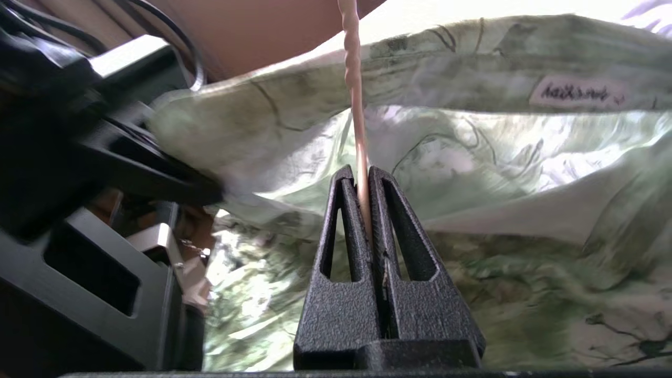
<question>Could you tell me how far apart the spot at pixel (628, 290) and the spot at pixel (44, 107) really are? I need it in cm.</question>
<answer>That's roughly 33.4 cm.</answer>
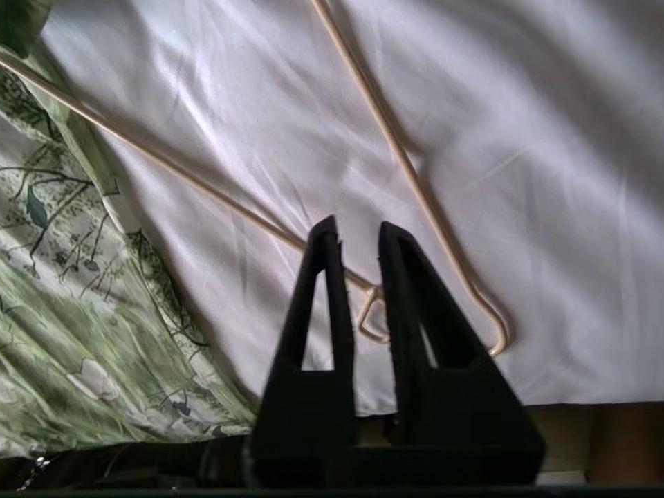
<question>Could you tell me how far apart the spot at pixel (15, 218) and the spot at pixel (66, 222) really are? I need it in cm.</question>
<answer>That's roughly 3.1 cm.</answer>
